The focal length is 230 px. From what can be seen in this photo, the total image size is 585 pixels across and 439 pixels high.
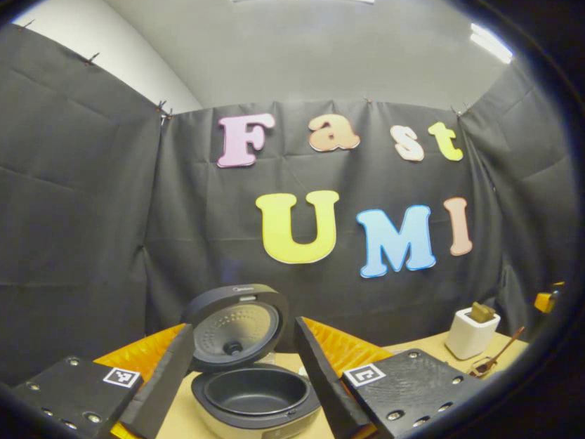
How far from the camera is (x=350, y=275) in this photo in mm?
898

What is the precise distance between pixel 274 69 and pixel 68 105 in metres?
2.384

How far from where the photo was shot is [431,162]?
3.386 ft

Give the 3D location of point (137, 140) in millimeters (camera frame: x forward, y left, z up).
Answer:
(893, 783, 476)

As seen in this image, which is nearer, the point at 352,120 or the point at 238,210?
the point at 238,210

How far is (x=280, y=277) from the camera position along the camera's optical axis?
0.890 meters

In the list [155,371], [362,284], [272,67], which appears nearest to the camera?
[155,371]

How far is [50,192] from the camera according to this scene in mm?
408

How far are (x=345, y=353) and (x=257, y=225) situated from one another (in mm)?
864

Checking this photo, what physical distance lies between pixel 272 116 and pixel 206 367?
127.0 centimetres

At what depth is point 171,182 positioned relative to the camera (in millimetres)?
983

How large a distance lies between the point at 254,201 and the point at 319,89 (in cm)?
240.0

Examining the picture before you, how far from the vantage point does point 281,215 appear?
3.103 ft

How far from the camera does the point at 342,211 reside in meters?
0.968

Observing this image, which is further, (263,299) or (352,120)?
(352,120)

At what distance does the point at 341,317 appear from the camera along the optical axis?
85.7 cm

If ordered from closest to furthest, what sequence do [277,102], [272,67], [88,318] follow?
1. [88,318]
2. [277,102]
3. [272,67]

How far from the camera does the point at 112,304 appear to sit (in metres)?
0.629

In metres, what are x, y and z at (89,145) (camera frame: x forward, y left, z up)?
(0.578, 0.800, 0.347)

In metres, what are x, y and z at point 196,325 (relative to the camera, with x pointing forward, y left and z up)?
(0.317, 0.152, -0.210)

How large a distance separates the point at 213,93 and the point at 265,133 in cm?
227.3

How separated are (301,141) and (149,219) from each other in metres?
0.882

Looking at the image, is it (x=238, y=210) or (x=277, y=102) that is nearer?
(x=238, y=210)
